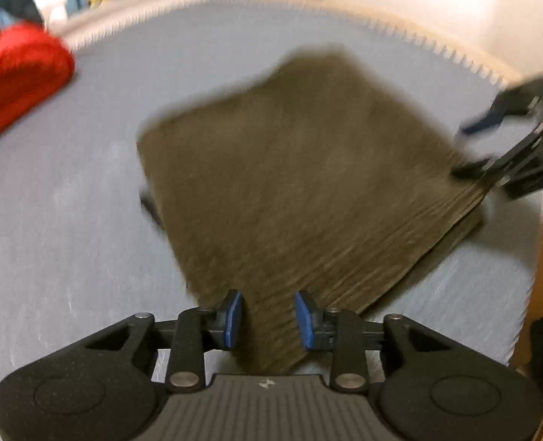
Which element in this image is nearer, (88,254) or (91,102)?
(88,254)

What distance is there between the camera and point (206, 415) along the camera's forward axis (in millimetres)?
46

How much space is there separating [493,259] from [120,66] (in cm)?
75.6

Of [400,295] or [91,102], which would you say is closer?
[400,295]

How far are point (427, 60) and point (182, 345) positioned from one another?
0.683 m

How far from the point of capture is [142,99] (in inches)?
14.88

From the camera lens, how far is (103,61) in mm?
566

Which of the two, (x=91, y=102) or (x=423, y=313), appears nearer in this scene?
(x=423, y=313)

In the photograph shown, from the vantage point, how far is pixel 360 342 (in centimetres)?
7.6

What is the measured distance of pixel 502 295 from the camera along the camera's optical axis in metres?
0.172

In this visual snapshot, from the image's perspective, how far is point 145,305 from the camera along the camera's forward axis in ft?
0.596

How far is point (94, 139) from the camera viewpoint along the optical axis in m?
0.323

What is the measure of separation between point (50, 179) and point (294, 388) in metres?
0.389

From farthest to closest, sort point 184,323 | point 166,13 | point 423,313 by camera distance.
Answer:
point 166,13
point 423,313
point 184,323

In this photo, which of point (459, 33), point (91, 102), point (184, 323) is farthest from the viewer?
point (459, 33)

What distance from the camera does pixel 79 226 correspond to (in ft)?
0.752

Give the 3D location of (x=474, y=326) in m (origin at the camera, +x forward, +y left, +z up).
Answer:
(0.160, -0.157, -0.081)

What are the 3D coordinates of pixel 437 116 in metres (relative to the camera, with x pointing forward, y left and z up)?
(0.328, -0.238, 0.152)

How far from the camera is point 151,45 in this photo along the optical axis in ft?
1.907

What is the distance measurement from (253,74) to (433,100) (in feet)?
0.956

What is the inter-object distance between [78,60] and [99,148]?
68.8 centimetres

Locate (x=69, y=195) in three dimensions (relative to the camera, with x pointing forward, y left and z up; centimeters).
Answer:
(26.0, 23.4, 3.1)

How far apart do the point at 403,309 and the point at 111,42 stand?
108.6 cm
